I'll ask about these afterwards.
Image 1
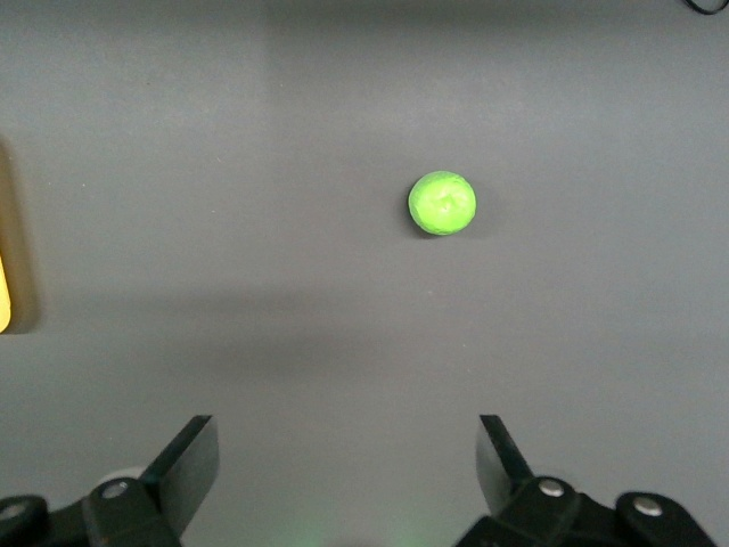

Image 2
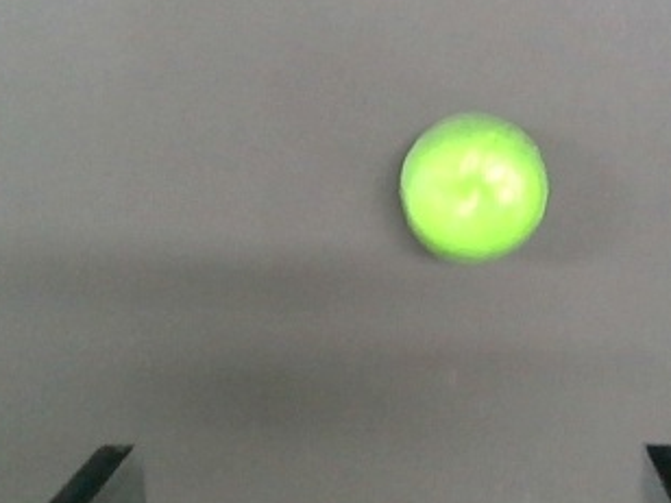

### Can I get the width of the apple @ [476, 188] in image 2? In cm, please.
7.2

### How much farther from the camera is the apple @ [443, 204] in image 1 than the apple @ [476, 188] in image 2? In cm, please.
7.6

